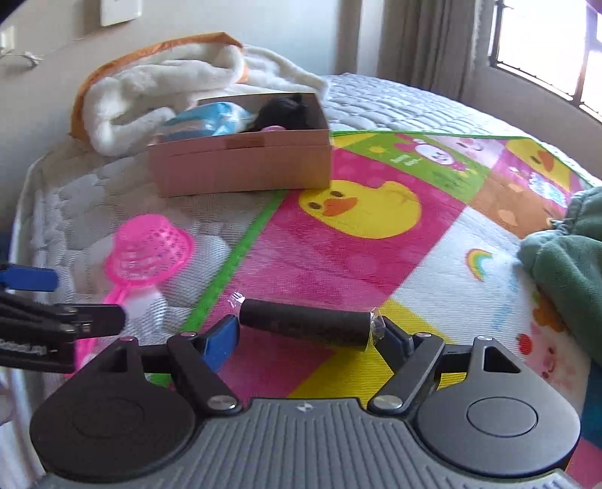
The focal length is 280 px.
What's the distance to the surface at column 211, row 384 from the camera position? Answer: 2.4 inches
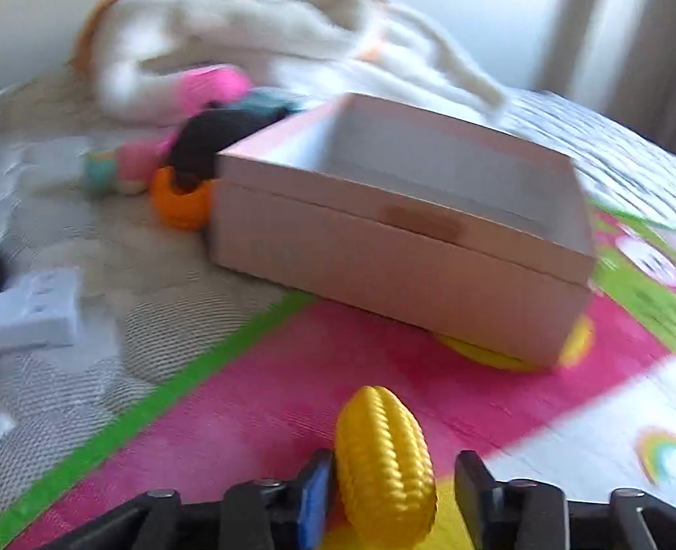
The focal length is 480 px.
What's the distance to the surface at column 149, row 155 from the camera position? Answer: 12.9 inches
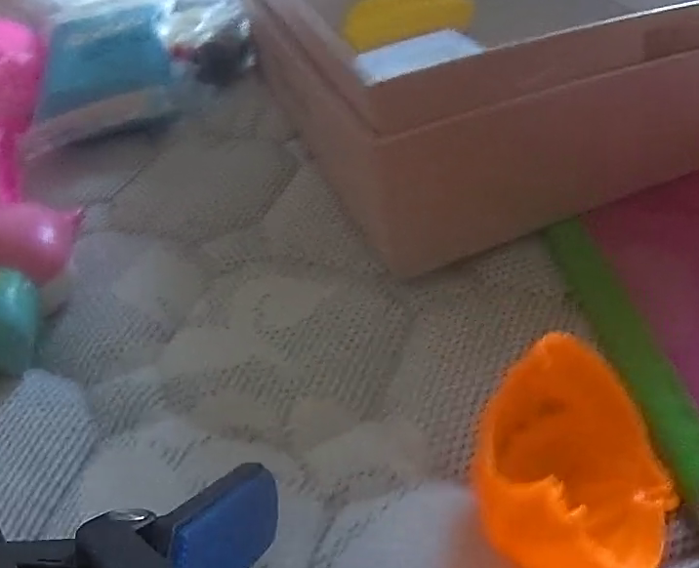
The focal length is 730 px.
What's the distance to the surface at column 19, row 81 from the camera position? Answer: 12.0 inches
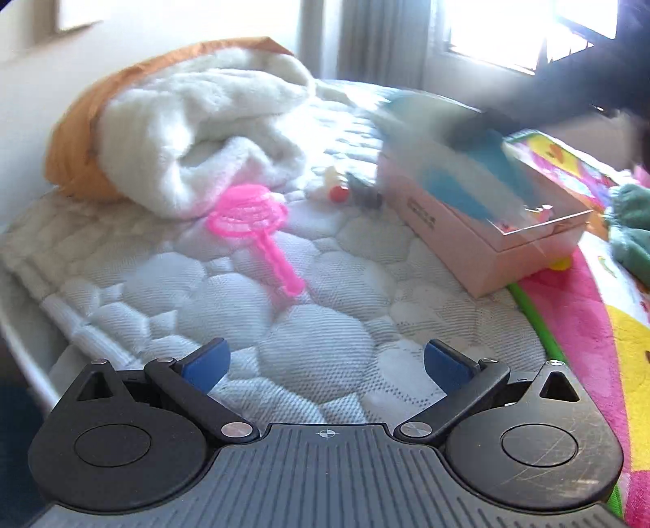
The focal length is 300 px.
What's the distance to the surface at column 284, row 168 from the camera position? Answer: 14.2 inches
